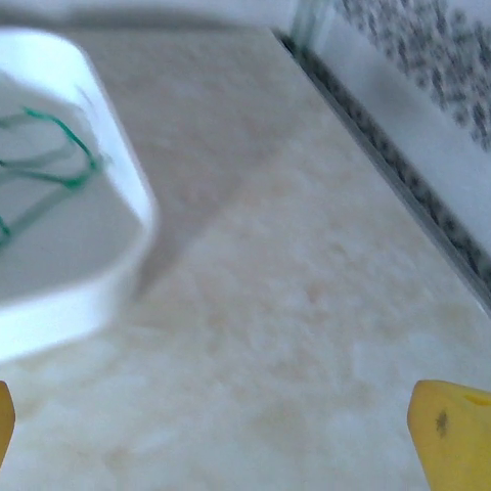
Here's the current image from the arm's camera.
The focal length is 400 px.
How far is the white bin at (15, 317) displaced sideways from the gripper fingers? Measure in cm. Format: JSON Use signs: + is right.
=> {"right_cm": -7.9}
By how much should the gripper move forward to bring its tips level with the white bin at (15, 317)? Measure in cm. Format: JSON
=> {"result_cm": 6.6}
